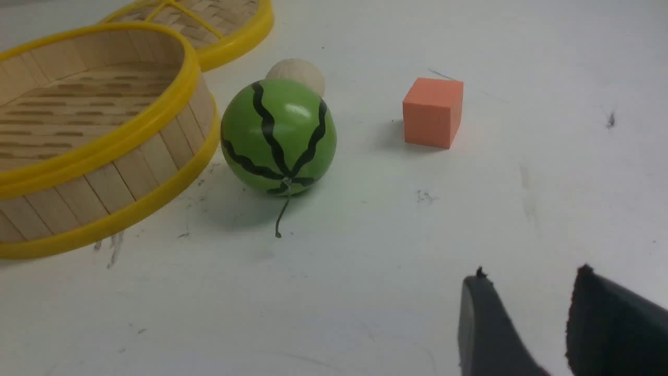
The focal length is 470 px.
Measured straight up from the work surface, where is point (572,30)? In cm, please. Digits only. 0.0
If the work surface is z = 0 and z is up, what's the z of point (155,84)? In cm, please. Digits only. 2.8
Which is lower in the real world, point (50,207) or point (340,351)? point (340,351)
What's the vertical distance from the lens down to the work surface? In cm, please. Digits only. 21.4
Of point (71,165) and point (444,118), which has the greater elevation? point (71,165)
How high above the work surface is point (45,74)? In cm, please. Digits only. 4.4
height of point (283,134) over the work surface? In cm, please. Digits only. 5.6
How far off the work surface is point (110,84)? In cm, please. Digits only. 3.0
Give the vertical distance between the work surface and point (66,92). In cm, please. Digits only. 3.2
